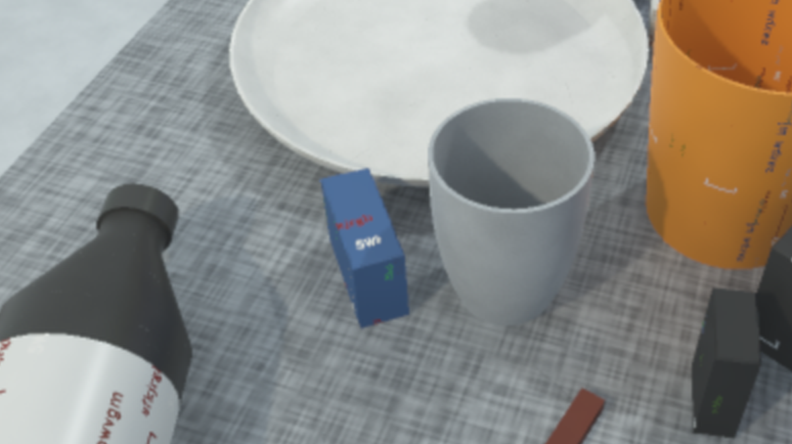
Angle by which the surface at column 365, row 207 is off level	0°
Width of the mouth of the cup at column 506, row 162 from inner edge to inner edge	0.059m
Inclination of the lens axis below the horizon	47°
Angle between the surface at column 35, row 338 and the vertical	83°
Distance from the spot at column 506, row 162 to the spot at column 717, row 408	0.129m
